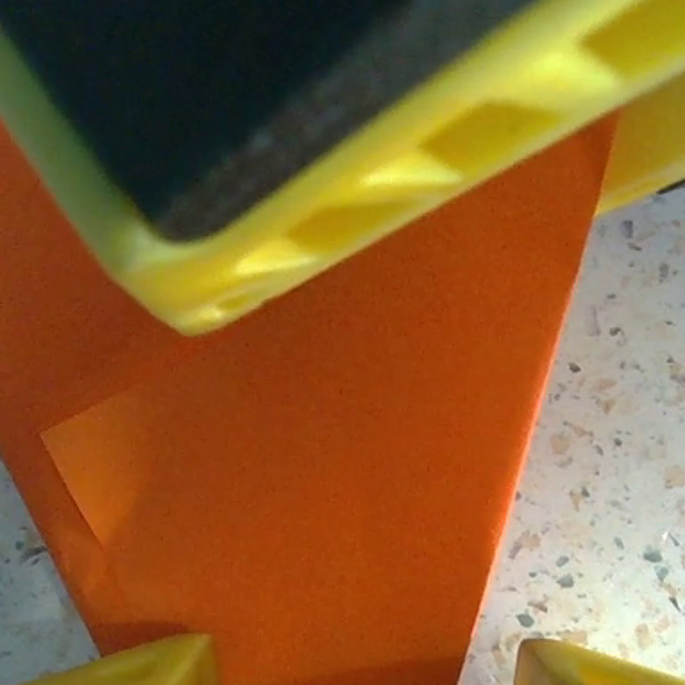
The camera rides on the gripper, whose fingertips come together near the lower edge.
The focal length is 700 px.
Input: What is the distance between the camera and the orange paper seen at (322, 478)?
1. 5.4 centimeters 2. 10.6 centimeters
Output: 2
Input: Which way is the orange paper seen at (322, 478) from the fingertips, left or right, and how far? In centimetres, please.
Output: Left by 0.7 centimeters.
